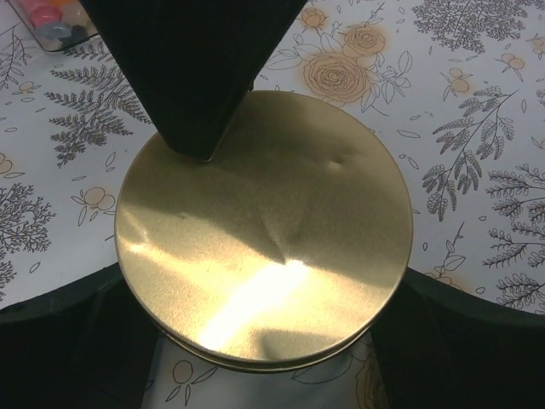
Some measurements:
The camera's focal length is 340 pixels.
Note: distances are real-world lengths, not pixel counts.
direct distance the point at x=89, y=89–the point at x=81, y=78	0.4 in
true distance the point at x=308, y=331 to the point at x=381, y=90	6.6 in
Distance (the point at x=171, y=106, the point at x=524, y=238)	6.9 in
